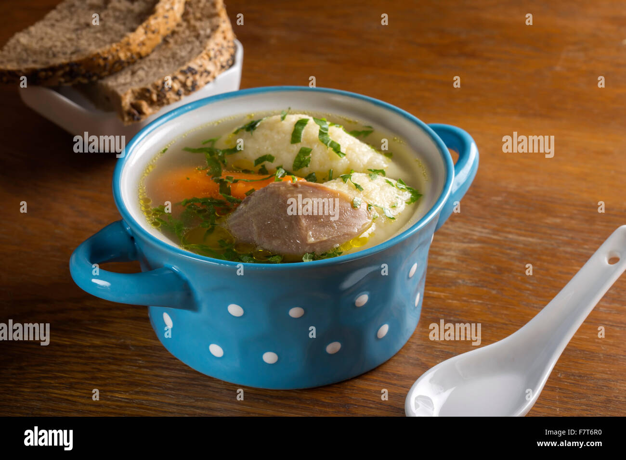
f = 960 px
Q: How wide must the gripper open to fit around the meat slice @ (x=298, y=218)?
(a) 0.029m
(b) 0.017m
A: (a) 0.029m
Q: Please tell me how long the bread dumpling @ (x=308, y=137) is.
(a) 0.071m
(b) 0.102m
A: (a) 0.071m
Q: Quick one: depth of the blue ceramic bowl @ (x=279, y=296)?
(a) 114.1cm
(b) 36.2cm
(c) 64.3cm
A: (b) 36.2cm
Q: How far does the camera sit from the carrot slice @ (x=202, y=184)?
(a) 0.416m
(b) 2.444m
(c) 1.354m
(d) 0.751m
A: (a) 0.416m
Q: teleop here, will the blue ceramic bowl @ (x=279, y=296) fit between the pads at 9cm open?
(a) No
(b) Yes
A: (a) No
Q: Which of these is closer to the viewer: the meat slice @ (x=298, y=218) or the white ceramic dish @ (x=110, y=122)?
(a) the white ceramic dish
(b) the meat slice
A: (b) the meat slice
